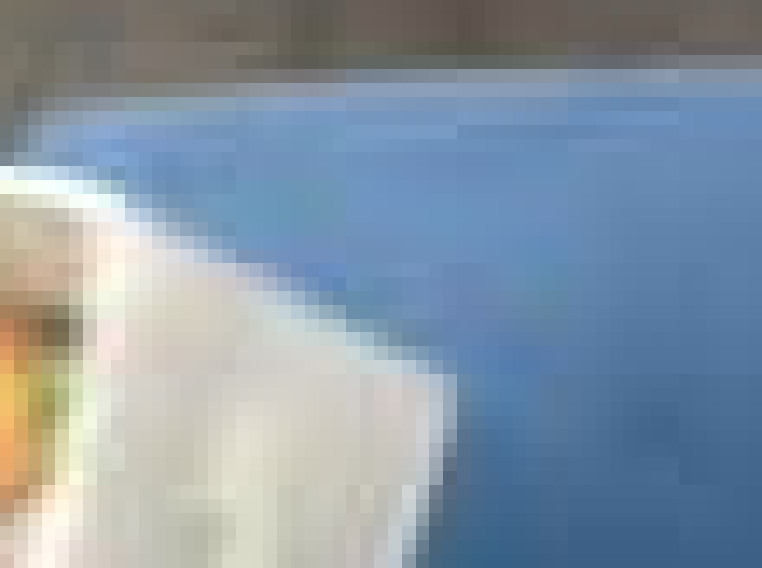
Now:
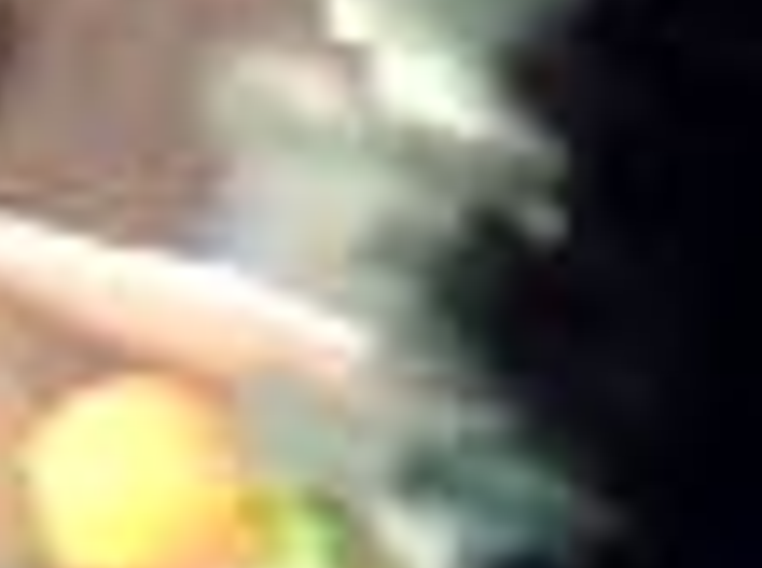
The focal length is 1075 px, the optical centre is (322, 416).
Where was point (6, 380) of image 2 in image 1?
out of view
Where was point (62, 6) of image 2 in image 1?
out of view
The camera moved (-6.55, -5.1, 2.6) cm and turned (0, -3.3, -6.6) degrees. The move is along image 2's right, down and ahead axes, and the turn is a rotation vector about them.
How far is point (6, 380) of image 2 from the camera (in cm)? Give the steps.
Same point in image 1: out of view, so can't triangulate
Depth by eye: about 50.2 cm
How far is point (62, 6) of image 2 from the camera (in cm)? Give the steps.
Same point in image 1: out of view, so can't triangulate
Depth by eye: about 214.9 cm
